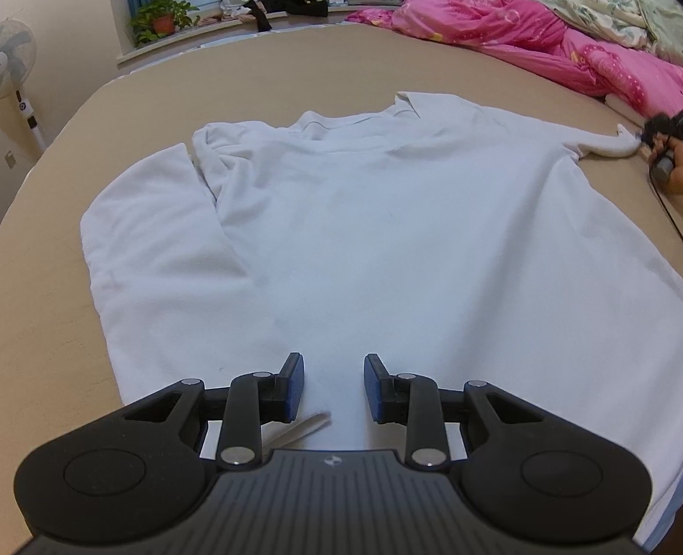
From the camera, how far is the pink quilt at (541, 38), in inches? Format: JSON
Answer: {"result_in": 28.6}
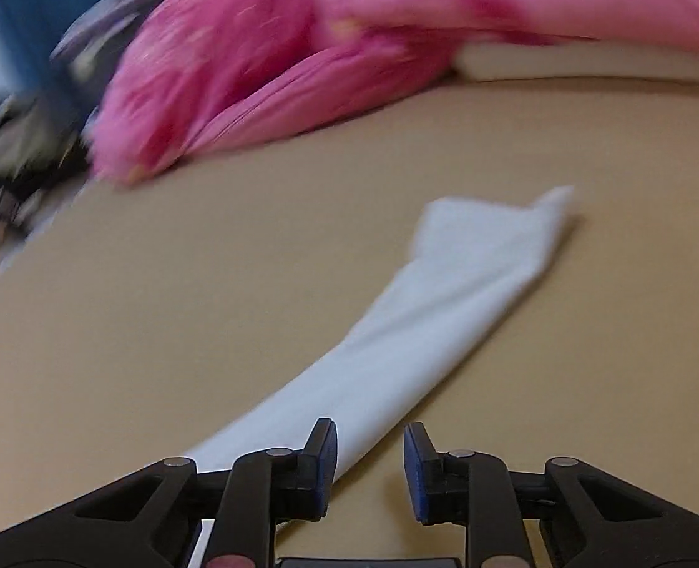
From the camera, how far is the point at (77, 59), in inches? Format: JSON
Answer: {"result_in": 61.0}
